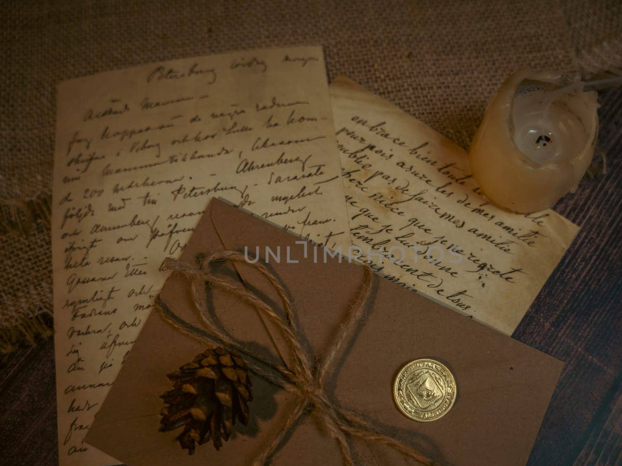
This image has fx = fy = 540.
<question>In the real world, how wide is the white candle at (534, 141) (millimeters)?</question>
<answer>48</answer>
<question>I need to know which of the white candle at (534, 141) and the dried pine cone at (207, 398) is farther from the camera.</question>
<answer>white candle</answer>
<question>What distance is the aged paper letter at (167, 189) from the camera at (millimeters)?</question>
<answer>255</answer>
